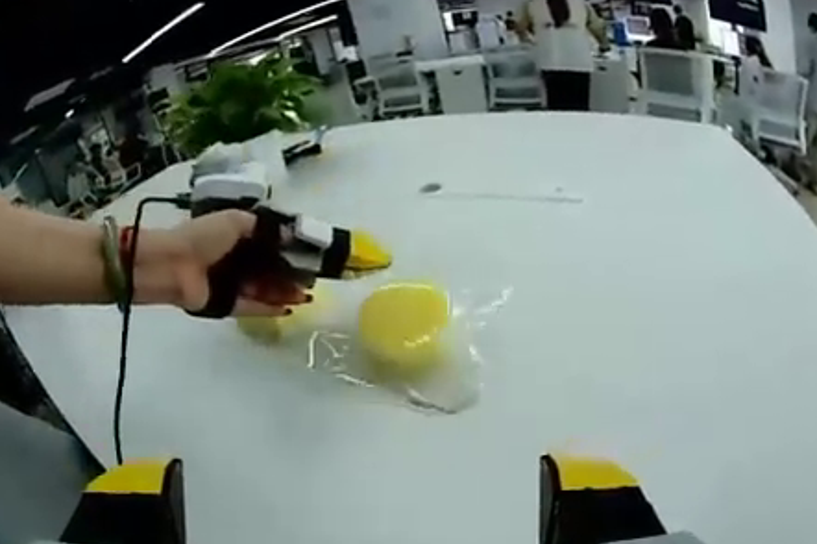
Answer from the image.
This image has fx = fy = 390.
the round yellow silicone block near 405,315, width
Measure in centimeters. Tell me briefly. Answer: 7.4 centimeters wide.
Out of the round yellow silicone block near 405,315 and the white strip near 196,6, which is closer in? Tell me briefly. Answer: the round yellow silicone block
